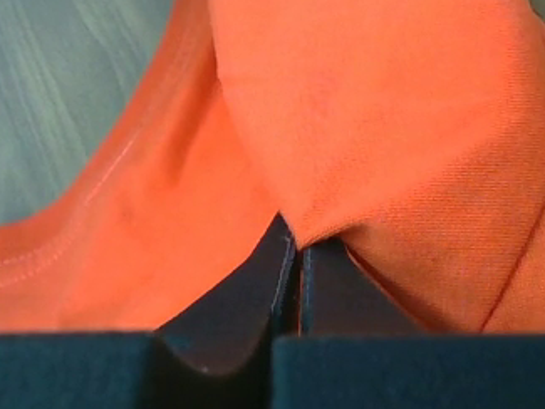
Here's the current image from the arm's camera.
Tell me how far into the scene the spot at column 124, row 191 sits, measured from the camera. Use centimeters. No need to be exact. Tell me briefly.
23 cm from the camera.
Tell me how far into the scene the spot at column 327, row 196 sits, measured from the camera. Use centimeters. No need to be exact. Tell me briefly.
12 cm from the camera.
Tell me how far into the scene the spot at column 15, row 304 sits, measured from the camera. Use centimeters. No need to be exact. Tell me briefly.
27 cm from the camera.
